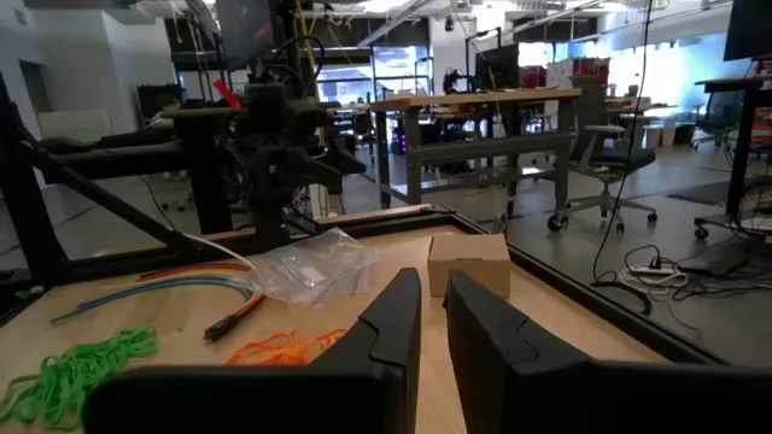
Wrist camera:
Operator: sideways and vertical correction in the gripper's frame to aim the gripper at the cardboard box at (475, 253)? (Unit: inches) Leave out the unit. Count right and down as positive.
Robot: +4.0, +6.6
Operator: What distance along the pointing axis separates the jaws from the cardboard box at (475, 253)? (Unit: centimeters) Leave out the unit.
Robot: 37.2
